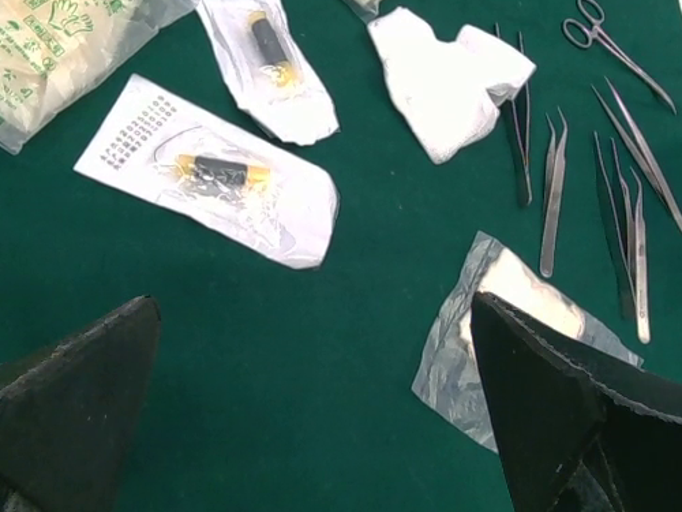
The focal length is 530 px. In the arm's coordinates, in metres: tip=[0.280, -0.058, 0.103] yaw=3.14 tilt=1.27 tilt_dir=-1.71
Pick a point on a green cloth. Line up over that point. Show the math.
Green cloth: pixel (285, 426)
Spot straight below the gripper: (237, 347)
Offset right in the image ≈ 0.023 m
Offset up in the image ≈ -0.031 m
Image right, in the arm's axes = (cos(yaw), sin(yaw)) = (cos(3.14), sin(3.14)) = (-1.000, 0.002)
Image up, in the arm's axes = (-sin(yaw), cos(yaw)) = (-0.002, -1.000)
Move = offset right · image right + offset up · image up = 0.023 · (-1.000, 0.002) + (-0.031) · (-0.002, -1.000) = (-0.023, 0.031) m
New position = tip + move = (0.280, -0.058) + (-0.023, 0.031) = (0.257, -0.027) m
Distance to move = √((-0.023)² + 0.031²) = 0.039 m
Lined up before the move (within 0.02 m)? 0.039 ≥ 0.02, so no
